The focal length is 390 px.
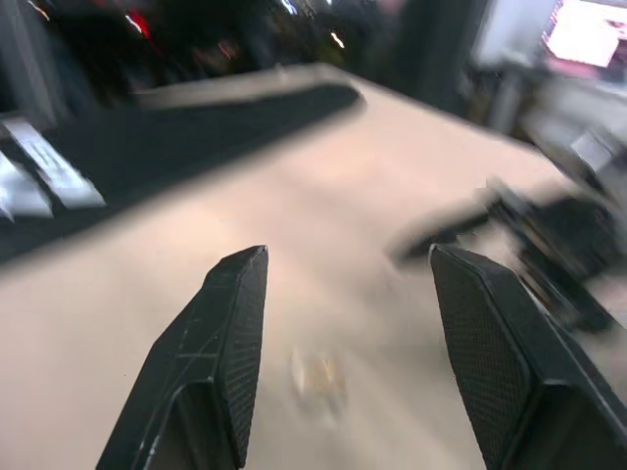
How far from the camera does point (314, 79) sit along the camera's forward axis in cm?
70.7

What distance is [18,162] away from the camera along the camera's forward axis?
351mm

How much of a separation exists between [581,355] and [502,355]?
0.037 ft

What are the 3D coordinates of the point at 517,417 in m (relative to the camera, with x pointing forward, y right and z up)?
(0.061, 0.032, -0.029)

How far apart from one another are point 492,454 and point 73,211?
0.34 metres

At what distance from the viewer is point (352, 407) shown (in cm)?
23.5

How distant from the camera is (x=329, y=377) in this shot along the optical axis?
0.815 feet

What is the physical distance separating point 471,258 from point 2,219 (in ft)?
1.13

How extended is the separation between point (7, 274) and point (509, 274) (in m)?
0.35

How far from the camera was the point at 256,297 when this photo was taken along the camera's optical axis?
0.281 ft

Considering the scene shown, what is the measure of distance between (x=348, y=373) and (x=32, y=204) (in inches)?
11.23

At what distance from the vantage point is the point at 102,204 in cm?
33.1

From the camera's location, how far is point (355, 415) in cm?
23.2

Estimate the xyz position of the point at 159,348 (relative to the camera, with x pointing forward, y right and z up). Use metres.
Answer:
(0.064, -0.026, -0.018)

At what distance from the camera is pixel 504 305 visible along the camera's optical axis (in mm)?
68

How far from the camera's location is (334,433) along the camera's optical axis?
0.22 meters

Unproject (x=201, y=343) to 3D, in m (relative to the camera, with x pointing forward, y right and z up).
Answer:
(0.063, -0.019, -0.017)
